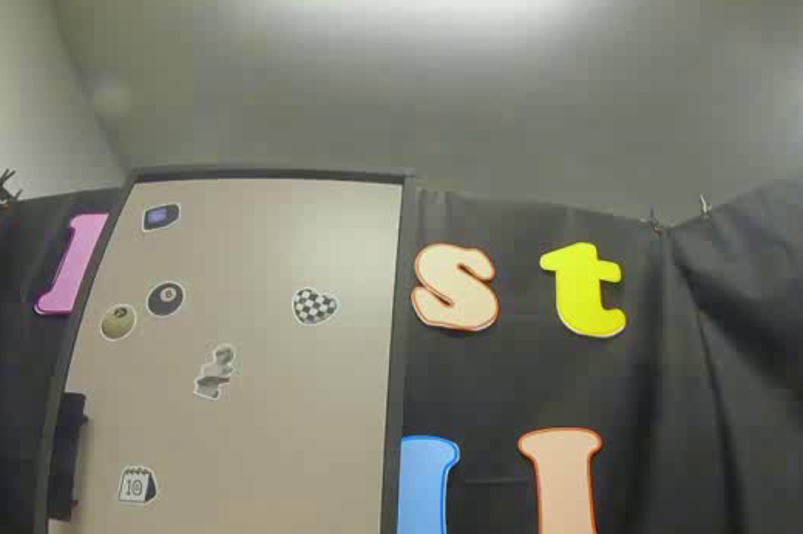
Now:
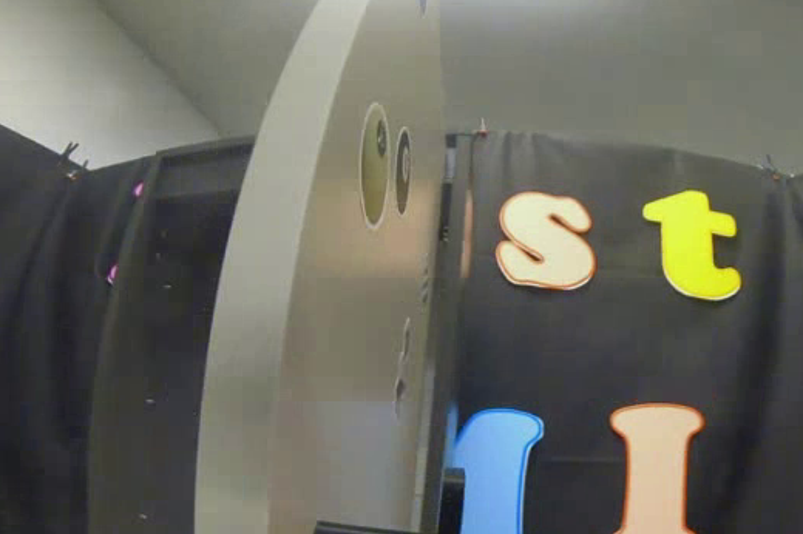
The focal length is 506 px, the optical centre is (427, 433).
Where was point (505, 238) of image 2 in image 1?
[420, 284]
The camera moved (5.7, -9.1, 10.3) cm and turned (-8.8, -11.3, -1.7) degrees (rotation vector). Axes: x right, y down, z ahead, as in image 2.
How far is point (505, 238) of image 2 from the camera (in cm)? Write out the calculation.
Match in image 1: (420, 284)
Lens distortion: too large to triangulate
Estimated depth ≈ 85.0 cm
